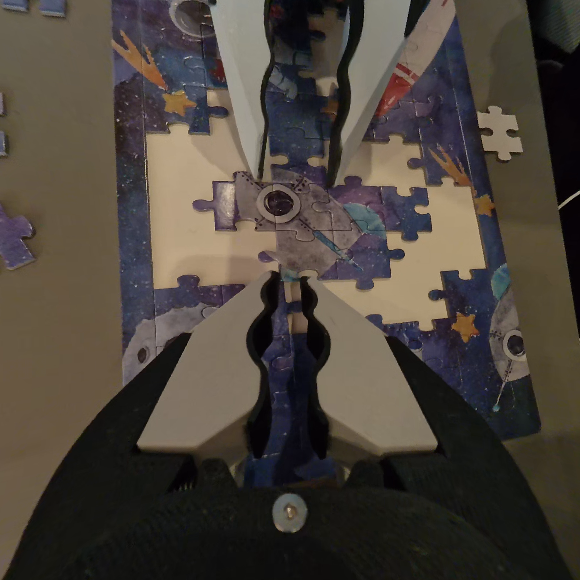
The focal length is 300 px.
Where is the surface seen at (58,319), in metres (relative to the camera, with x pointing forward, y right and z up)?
(0.133, -0.102, -0.014)

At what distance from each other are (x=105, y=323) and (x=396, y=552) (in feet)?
0.454

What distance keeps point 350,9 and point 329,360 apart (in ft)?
0.487

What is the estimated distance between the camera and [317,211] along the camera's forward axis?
0.167 m

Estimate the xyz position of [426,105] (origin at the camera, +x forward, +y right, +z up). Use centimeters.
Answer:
(19.7, 8.7, 11.6)

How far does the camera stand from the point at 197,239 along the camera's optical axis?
5.97 inches

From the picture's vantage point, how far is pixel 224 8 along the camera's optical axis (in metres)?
0.119

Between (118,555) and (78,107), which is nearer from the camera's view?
(118,555)

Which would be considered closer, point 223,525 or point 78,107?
point 223,525

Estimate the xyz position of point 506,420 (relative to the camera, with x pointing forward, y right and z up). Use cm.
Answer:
(16.1, 12.2, -7.4)

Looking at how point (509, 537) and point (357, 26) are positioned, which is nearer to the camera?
point (509, 537)

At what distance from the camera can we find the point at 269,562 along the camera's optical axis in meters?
0.042

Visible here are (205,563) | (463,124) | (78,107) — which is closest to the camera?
(205,563)

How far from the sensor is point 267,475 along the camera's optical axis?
13.3 cm

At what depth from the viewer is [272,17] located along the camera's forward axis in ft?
0.617

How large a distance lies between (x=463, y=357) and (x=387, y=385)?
0.374ft

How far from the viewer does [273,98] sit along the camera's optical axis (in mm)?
177

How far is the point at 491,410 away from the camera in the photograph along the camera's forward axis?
16.1 cm

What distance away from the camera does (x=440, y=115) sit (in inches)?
7.77

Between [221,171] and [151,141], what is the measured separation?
0.120 ft

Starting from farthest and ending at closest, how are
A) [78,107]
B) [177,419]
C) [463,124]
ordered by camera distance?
[463,124] → [78,107] → [177,419]

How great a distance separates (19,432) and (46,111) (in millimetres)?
148

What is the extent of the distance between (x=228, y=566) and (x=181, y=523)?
1.0 centimetres
